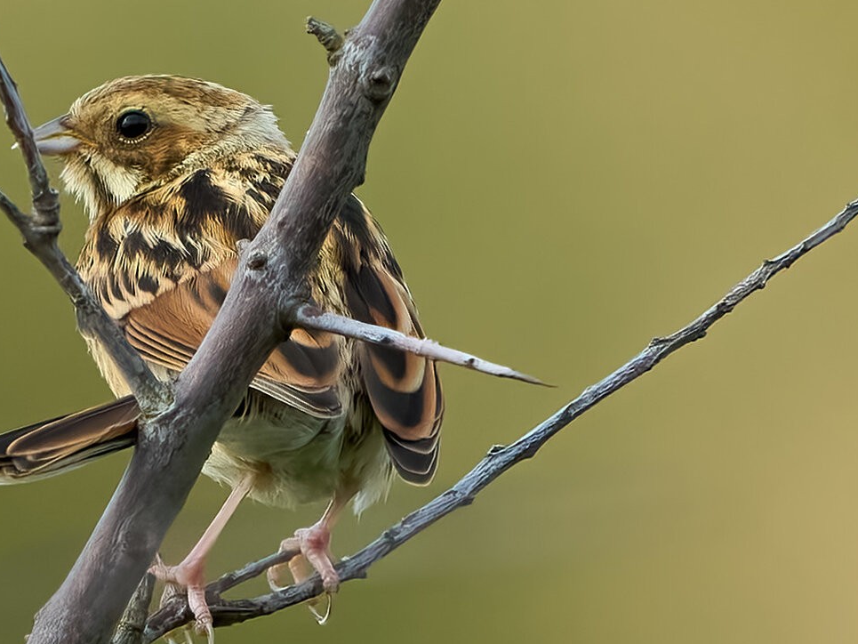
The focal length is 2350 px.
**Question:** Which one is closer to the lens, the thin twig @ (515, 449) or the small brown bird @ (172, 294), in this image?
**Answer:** It looks like the thin twig is nearer.

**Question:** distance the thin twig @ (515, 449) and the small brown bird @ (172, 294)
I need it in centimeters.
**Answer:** About 8.4 centimeters apart.

